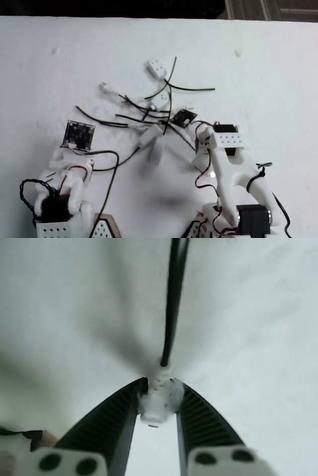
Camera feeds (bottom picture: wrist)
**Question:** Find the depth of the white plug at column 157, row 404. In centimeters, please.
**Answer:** 11.8 centimeters

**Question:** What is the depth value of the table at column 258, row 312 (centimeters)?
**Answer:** 10.7 centimeters

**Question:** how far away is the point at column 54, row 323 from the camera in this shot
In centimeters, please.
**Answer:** 11.5 centimeters

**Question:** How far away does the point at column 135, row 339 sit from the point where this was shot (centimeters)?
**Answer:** 11.7 centimeters

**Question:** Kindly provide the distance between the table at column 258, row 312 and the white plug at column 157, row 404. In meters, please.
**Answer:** 0.067 meters

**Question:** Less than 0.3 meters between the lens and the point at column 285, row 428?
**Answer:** Yes

